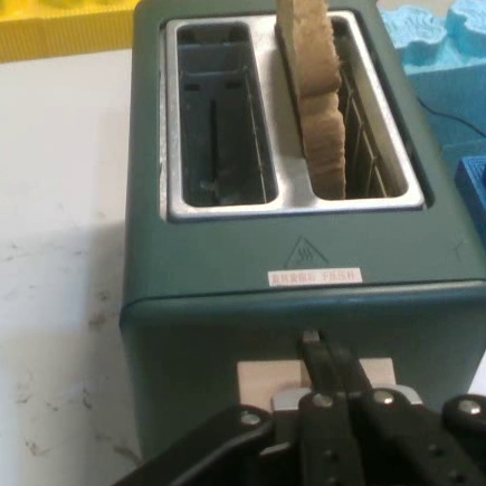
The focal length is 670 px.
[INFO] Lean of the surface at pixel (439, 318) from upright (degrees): 8
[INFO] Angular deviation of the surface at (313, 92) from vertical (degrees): 16
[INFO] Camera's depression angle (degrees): 45
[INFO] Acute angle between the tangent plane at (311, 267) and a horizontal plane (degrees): 1
